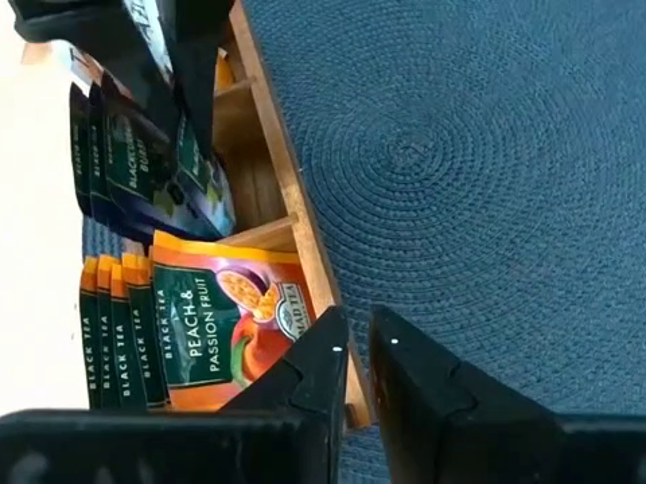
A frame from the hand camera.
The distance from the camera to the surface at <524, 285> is 19.9cm.
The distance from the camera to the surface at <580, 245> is 20.1cm.
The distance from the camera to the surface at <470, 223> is 21.4cm.
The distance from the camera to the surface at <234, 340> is 16.2cm.
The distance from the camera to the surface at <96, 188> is 16.1cm.
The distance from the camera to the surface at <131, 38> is 13.5cm.
